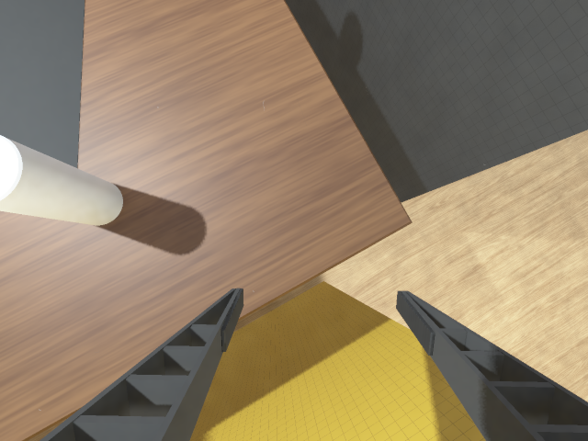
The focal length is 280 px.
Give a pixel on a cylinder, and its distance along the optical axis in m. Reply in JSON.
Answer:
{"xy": [53, 187], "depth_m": 0.136}

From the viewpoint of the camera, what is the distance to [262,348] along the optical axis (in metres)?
0.64

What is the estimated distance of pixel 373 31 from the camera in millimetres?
474

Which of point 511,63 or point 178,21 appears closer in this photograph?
point 178,21

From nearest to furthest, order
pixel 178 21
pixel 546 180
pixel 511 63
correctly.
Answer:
pixel 178 21 → pixel 511 63 → pixel 546 180

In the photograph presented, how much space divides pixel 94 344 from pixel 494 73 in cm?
47.4

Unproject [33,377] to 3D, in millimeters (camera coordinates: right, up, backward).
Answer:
(-171, -103, -181)

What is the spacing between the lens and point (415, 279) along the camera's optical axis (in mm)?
1054

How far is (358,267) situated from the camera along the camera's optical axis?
41.07 inches

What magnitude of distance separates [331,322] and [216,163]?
17.98 inches

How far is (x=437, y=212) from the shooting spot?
3.583 ft

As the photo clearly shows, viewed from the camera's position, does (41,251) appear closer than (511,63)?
Yes

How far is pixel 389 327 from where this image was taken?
0.42 meters

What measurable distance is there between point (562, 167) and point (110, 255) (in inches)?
63.09

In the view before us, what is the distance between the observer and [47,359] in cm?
18.3

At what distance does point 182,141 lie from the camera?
207mm

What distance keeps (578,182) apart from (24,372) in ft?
5.57

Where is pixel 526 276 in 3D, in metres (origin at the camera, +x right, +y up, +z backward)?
(0.921, -0.220, -1.089)
